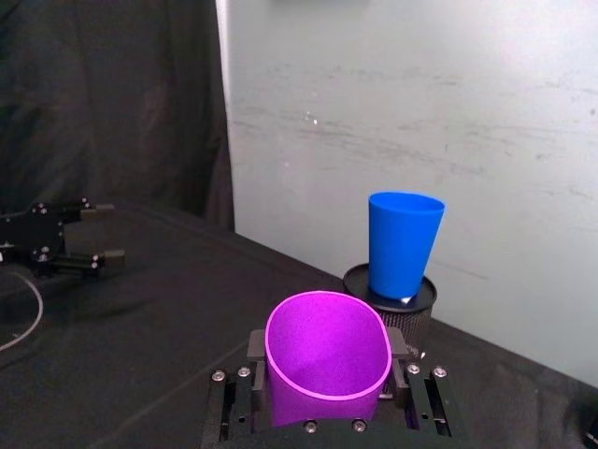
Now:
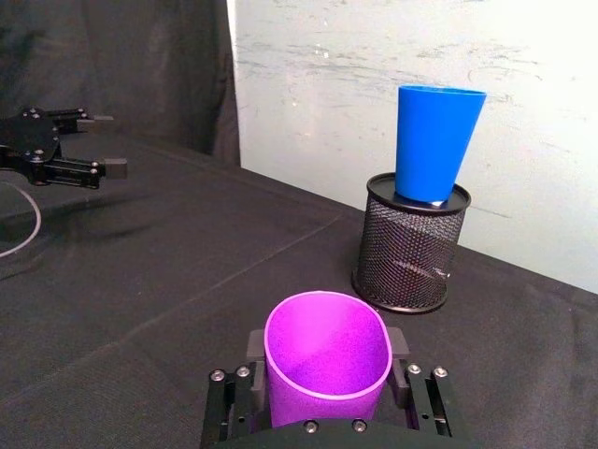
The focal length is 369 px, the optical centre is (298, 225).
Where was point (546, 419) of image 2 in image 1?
out of view
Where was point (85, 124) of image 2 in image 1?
[88, 214]
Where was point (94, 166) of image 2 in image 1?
[95, 259]
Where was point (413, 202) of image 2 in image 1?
[384, 299]
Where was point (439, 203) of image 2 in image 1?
[408, 299]
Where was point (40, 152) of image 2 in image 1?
[46, 249]
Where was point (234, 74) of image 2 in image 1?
[229, 133]
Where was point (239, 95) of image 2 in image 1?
[234, 153]
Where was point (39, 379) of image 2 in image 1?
out of view
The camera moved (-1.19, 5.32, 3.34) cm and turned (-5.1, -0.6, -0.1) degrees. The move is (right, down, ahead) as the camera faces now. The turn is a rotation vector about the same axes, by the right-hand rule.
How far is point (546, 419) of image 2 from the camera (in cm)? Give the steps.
In image 1: out of view, so can't triangulate
Depth by eye ≈ 22.7 cm
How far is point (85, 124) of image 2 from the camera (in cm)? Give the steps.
In image 1: (88, 214)
Lens distortion: small
Corrected for the turn = (88, 214) rotated by (5.1, 0.6, 0.1) degrees = (92, 181)
Shift in y = 181 - 124 = 57 px
Pixels from centre = 181 - 225 = -44 px
Depth = (focal length × move down - pixels from centre × move ahead) / shift = (369 × 5.32 - (-44) × 3.34) / 57 = (1963.08 - (-146.96)) / 57 = 2110.04 / 57 = 37.0 cm
